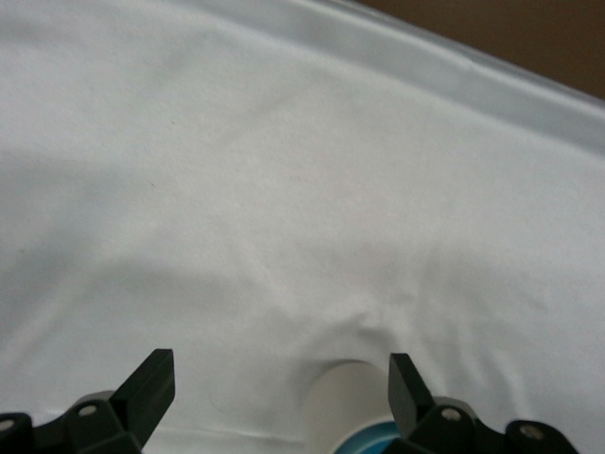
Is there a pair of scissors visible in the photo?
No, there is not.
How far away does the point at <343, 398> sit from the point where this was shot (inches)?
About 10.2in.
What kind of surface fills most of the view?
Most of the view is filled by a wrinkled, white, cloth-like surface.
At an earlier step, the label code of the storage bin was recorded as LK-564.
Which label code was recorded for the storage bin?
The label code recorded for the storage bin was LK-564.
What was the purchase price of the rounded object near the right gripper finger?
The photo does not show the price of that object, so it cannot be determined.
